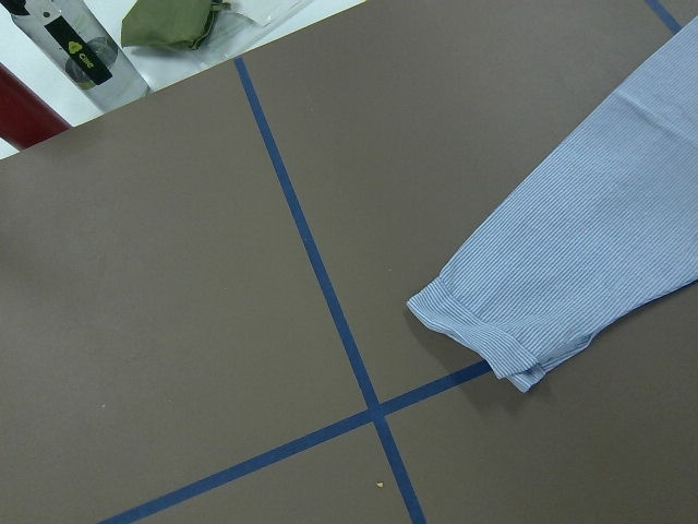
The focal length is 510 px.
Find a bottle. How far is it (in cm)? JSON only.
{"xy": [63, 27], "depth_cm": 50.0}
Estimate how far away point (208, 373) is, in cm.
43.3
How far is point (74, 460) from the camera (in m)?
0.42
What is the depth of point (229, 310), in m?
0.45
